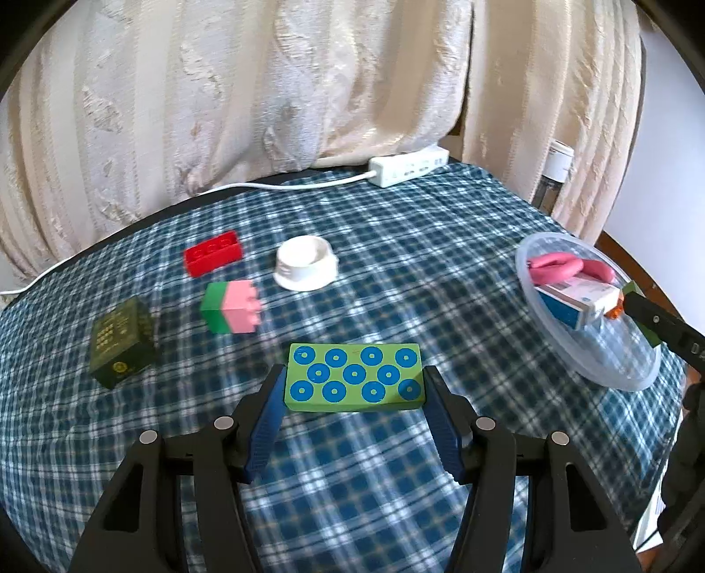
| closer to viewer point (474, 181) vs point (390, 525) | point (390, 525) |
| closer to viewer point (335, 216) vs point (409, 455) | point (409, 455) |
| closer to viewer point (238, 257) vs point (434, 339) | point (434, 339) |
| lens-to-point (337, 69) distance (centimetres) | 29.3 |
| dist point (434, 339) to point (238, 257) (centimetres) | 21.5 |
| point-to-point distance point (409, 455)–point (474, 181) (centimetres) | 47.9 |
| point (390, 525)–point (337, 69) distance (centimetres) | 50.4 |
